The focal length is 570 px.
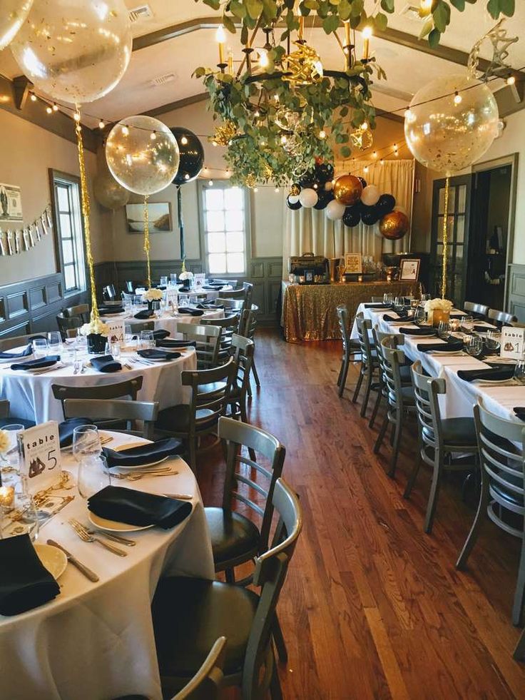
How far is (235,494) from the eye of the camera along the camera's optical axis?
2.46m

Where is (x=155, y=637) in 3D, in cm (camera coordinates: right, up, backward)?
(-33, -89, -174)

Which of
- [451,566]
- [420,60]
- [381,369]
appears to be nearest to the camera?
[451,566]

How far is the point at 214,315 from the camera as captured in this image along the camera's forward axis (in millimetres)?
6078

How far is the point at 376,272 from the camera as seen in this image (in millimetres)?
9680

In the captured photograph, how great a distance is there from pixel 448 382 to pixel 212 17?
522 centimetres

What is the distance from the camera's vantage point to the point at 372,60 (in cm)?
312

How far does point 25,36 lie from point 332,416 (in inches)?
156

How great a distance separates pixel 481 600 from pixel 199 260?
8477 millimetres

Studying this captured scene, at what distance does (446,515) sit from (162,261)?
789 centimetres

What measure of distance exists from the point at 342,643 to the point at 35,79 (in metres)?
2.76

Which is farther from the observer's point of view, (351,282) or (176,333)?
(351,282)

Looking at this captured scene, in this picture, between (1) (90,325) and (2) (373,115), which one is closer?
(2) (373,115)

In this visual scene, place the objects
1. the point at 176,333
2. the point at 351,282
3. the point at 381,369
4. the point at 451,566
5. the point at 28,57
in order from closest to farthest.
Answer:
the point at 28,57 → the point at 451,566 → the point at 381,369 → the point at 176,333 → the point at 351,282

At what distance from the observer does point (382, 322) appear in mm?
5625

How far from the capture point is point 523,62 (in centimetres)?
613

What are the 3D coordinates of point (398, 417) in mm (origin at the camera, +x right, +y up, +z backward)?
(961, -474, -4000)

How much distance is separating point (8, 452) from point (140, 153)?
3420 millimetres

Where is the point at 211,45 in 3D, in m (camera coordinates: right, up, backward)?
(-0.66, 3.91, -7.26)

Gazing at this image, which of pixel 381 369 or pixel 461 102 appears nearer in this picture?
pixel 461 102

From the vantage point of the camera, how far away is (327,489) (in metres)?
3.85

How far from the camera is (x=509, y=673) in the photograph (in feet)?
7.33

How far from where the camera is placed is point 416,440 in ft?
15.5
